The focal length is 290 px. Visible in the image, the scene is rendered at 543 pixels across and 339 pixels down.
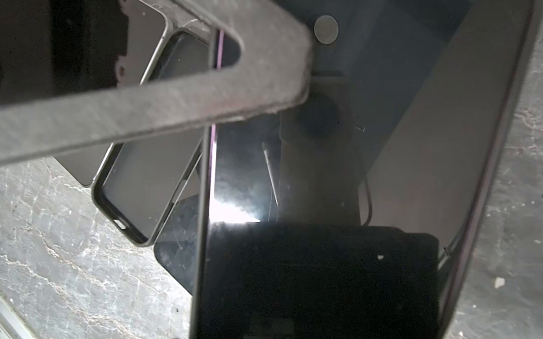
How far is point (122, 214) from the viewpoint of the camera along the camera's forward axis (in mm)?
249

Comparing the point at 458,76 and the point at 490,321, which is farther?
the point at 490,321

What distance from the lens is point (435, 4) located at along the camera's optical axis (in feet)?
0.226

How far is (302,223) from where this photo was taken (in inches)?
3.09

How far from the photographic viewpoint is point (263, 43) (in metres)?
0.068

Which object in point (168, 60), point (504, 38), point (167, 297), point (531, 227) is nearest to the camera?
point (504, 38)

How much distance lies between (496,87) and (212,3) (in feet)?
0.236

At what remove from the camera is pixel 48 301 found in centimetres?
27.5

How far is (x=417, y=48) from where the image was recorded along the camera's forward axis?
71 millimetres

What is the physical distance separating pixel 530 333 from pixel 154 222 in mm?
250

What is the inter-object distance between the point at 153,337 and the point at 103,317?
0.051 meters

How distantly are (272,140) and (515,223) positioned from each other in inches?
6.01

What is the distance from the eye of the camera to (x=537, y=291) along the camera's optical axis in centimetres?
13.6

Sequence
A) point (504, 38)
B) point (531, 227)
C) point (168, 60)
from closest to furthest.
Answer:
point (504, 38) < point (531, 227) < point (168, 60)

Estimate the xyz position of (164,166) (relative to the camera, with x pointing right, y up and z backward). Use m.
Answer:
(-0.080, 0.001, -0.237)

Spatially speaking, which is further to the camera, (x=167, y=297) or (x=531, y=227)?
(x=167, y=297)

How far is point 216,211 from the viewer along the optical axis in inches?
3.19

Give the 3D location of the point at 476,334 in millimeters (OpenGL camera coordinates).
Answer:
(114, -85, -144)

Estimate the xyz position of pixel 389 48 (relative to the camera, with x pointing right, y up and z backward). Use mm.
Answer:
(30, 28, -72)

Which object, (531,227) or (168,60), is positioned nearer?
(531,227)

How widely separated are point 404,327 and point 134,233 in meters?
0.219

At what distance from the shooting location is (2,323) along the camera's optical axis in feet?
0.966
